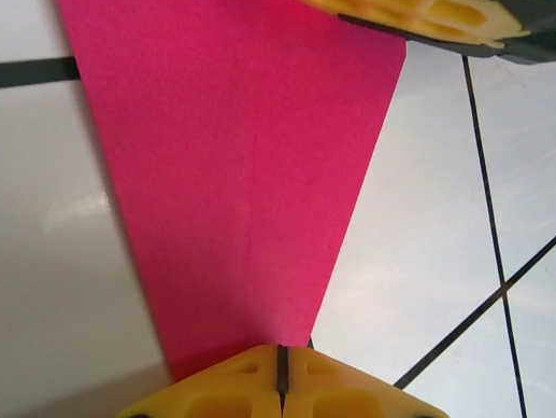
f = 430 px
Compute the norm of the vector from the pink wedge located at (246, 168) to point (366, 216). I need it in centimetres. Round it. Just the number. 4
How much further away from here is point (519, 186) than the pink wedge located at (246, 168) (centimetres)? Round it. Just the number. 8
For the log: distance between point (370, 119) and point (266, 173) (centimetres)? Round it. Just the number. 4
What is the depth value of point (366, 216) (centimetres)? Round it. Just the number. 12
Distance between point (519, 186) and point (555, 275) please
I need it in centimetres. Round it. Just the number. 5
